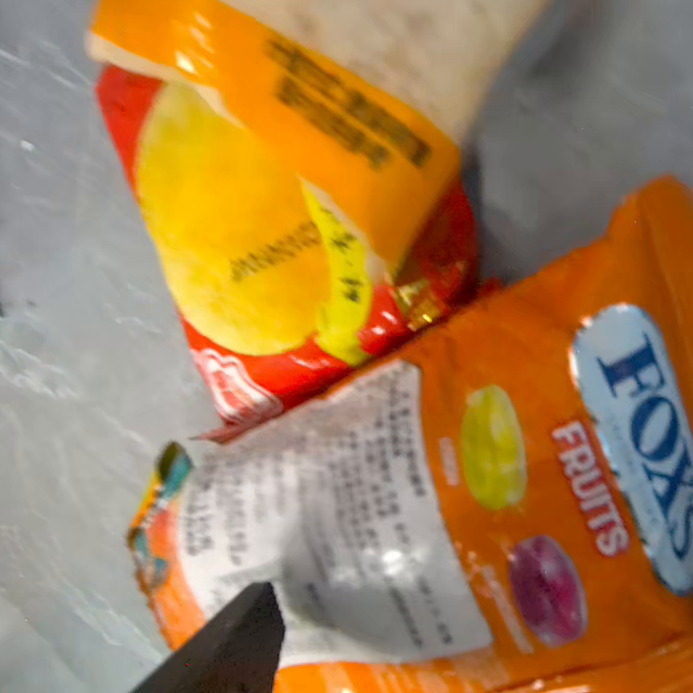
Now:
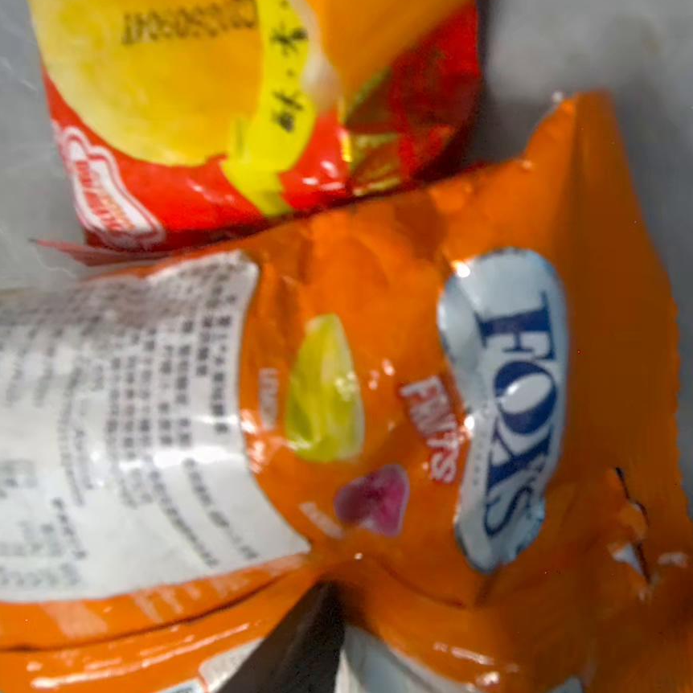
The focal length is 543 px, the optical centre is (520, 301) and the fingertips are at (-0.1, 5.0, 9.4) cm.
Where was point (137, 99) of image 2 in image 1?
[250, 314]
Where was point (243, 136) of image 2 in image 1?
[326, 315]
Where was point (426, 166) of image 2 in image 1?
[454, 294]
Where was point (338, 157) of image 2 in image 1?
[393, 308]
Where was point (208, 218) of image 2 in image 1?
[310, 381]
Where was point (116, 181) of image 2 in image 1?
[244, 376]
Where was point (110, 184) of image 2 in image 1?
[239, 380]
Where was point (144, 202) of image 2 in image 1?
[264, 385]
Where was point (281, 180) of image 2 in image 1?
[357, 336]
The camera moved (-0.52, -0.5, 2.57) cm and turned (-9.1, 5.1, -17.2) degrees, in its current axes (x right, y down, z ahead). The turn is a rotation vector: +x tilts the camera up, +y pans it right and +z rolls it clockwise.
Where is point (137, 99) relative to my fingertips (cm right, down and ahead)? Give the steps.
Same point in image 1: (250, 314)
Lens distortion: small
With the camera's turn undone = (250, 314) rotated by (9.1, -5.1, 17.2) degrees = (203, 133)
Disparity in x = 203 − 137 = 66 px
Pixels from centre = 203 − 520 = -317 px
Depth = (focal length × move right − pixels from centre × move ahead) ÷ disparity = (543 × (-0.52) − (-317) × 2.57) ÷ 66 = (-282.36 − (-814.69)) ÷ 66 = 532.33 ÷ 66 = 8.1 cm
Right of the camera ≈ -5.7 cm
Down from the camera ≈ -2.8 cm
Offset = (right, down, depth) − fingertips = (-5.7, -2.8, 8.1) − (-0.1, 5.0, 9.4) = (-5.6, -7.8, -1.3) cm
Between the fingers? no
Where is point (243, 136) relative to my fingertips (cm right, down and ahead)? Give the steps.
Same point in image 1: (326, 315)
Lens distortion: small
With the camera's turn undone = (326, 315) rotated by (9.1, -5.1, 17.2) degrees = (284, 159)
Disparity in x = 284 − 243 = 41 px
Pixels from centre = 284 − 520 = -236 px
Depth = (focal length × move right − pixels from centre × move ahead) ÷ disparity = (543 × (-0.52) − (-236) × 2.57) ÷ 41 = (-282.36 − (-606.52)) ÷ 41 = 324.16 ÷ 41 = 7.9 cm
Right of the camera = (x − centre x) × depth ÷ focal length = (243 − 520) × 7.9 ÷ 543 = -4.0 cm
Down from the camera = (y − centre y) × depth ÷ focal length = (136 − 301) × 7.9 ÷ 543 = -2.4 cm
Offset = (right, down, depth) − fingertips = (-4.0, -2.4, 7.9) − (-0.1, 5.0, 9.4) = (-3.9, -7.4, -1.5) cm
Between the fingers? no
